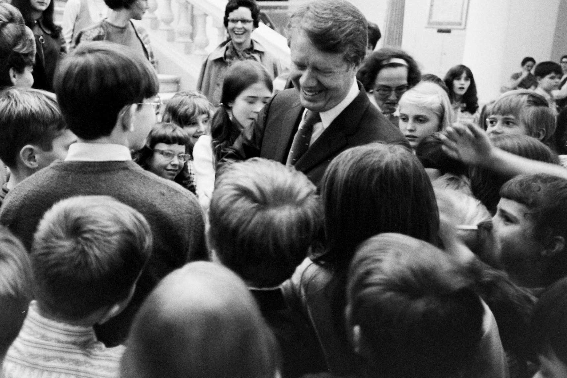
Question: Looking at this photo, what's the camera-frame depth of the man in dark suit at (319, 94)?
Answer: 191.2 cm.

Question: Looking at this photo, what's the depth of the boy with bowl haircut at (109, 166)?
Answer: 162.9 cm.

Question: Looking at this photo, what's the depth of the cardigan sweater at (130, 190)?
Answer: 158.8 cm.

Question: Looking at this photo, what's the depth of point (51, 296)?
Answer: 137.1 cm.

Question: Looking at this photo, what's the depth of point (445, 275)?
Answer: 126.5 cm.

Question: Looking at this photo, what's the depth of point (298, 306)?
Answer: 147.4 cm.

